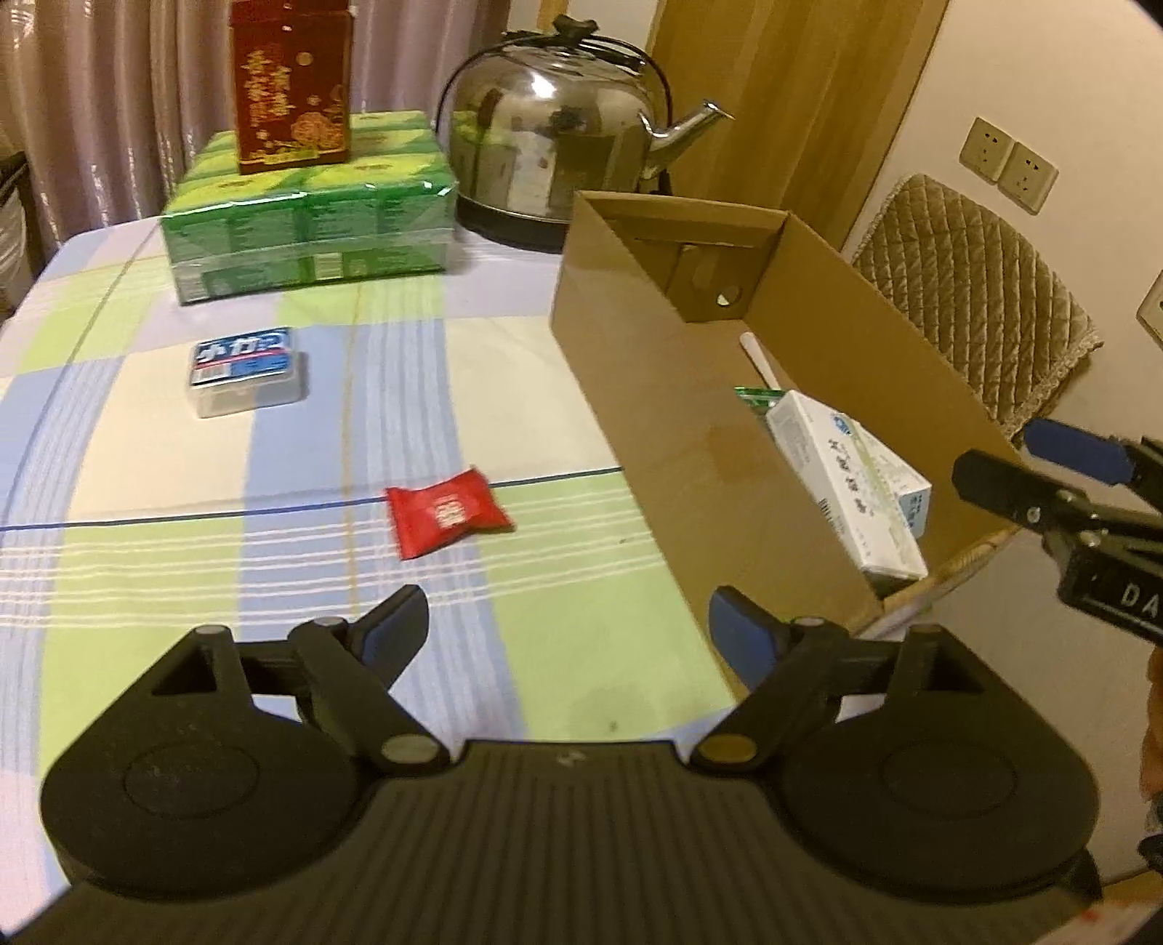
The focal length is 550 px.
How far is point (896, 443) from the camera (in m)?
0.365
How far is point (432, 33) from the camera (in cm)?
97.8
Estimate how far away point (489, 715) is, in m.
0.245
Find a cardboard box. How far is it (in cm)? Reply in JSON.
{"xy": [648, 346], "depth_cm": 29.5}
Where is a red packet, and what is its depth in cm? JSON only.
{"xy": [434, 516], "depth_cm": 29.6}
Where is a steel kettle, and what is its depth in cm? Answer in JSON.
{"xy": [551, 116], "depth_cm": 41.2}
